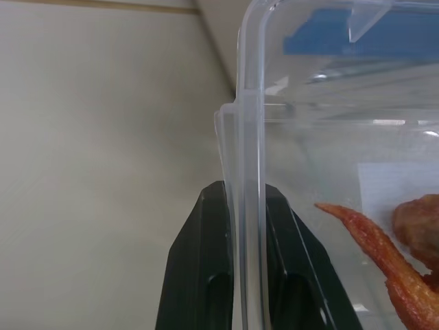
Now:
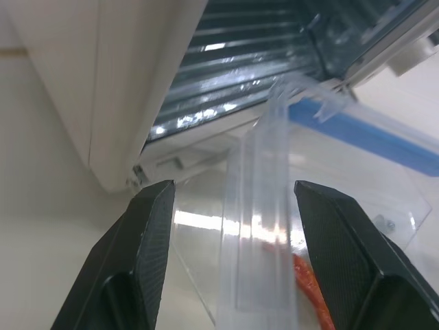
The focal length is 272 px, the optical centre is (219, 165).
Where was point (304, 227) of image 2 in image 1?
on the gripper
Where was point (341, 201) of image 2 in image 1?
on the gripper
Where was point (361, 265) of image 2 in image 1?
on the gripper
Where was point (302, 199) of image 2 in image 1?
on the gripper
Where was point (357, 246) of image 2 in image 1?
on the gripper
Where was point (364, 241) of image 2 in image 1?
on the gripper
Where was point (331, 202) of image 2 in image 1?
on the gripper
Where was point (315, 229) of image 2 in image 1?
on the gripper
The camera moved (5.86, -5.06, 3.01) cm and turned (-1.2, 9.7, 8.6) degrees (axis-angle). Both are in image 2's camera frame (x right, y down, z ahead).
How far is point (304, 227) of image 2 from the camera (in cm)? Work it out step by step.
Match in image 1: it moves with the camera, so can't triangulate
Estimated depth: about 9.0 cm
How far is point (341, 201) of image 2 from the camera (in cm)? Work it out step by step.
Match in image 1: it moves with the camera, so can't triangulate
Estimated depth: about 7.4 cm
